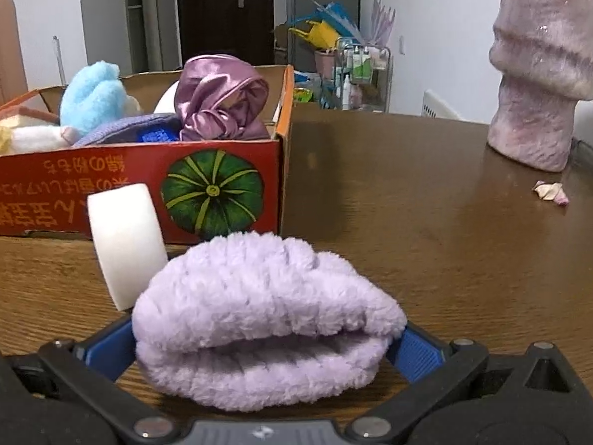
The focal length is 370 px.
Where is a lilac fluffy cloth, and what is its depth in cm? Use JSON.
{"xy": [263, 325], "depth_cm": 10.7}
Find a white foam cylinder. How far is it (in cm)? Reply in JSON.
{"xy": [127, 243], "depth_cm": 15.3}
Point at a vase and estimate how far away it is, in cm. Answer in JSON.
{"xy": [544, 70], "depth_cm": 26.1}
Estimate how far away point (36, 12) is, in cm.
202.0
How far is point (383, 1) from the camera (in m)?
1.694
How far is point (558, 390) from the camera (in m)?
0.061
